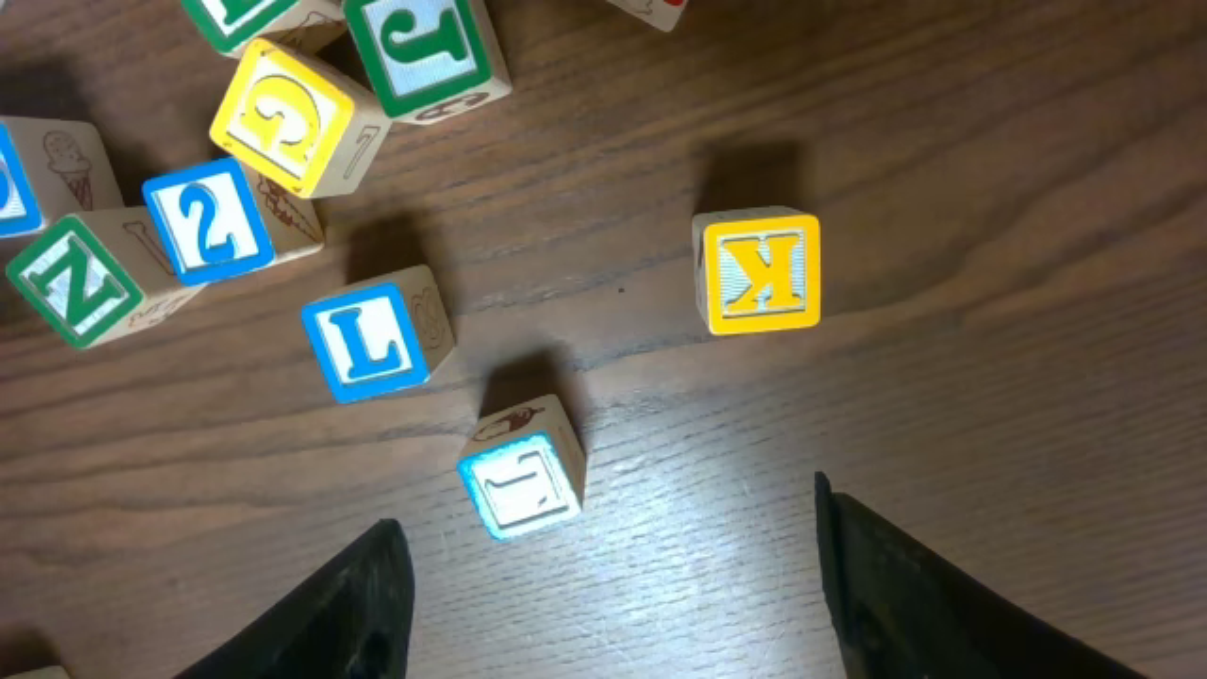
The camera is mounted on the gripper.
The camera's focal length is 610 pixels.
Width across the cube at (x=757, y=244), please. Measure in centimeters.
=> Around 3.2 centimeters, I'd say.
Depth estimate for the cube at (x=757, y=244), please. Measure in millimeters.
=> The camera is 160 millimeters from the cube at (x=757, y=244).
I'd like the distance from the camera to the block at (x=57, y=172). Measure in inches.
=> Estimated at 6.7 inches.
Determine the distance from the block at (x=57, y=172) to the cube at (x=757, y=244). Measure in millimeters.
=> Around 196 millimeters.
